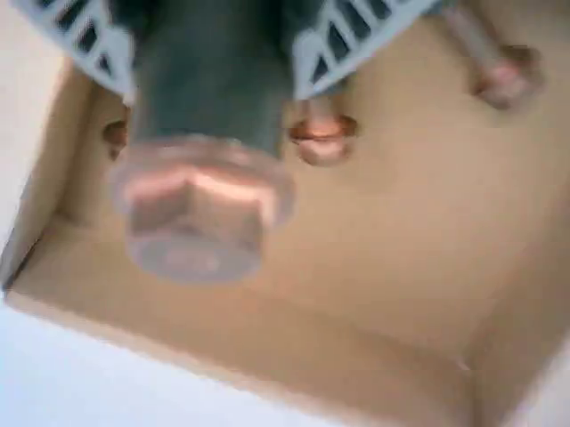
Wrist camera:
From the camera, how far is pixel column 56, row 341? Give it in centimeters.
24.7 centimeters
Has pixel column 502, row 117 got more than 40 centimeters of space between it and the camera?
No
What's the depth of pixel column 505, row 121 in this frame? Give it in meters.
0.177 meters
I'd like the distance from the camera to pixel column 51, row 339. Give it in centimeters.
24.7 centimeters
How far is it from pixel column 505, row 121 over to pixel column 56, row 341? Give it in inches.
10.8 inches
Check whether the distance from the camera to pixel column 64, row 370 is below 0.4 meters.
Yes
